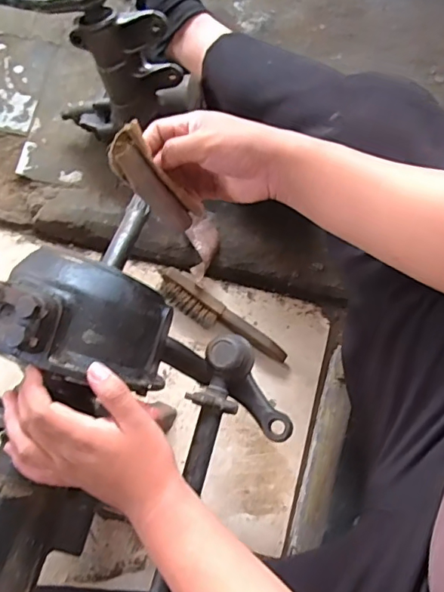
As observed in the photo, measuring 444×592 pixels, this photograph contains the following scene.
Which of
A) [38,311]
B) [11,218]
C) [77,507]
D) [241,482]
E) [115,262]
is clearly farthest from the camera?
[11,218]

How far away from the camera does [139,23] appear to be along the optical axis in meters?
0.656

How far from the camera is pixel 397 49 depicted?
0.904 m

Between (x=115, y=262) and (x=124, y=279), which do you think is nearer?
(x=124, y=279)

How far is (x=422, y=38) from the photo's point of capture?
0.907 metres

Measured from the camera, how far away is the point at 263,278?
2.720 feet

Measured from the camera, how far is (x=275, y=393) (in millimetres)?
798

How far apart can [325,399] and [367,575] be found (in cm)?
35.1

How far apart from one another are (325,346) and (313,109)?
0.380m

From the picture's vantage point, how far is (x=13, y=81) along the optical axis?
35.50 inches

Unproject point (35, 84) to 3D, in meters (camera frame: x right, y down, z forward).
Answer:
(-0.336, -0.379, 0.900)

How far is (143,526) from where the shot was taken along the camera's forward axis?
422 mm

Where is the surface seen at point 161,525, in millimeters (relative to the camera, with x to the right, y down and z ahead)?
(-50, 187, 413)

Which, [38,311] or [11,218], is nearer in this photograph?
[38,311]

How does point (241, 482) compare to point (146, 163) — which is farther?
point (241, 482)

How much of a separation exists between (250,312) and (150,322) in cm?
35.7

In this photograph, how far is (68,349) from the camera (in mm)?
446

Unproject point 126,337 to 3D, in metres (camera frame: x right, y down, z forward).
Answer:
(-0.090, 0.040, 0.476)

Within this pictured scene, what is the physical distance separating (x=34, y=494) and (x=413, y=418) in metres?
0.365

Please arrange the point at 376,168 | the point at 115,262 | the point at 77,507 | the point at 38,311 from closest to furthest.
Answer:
1. the point at 38,311
2. the point at 376,168
3. the point at 77,507
4. the point at 115,262

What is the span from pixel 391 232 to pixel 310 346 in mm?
388

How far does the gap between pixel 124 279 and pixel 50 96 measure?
1.887 ft

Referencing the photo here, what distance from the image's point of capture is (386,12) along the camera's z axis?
0.912 metres
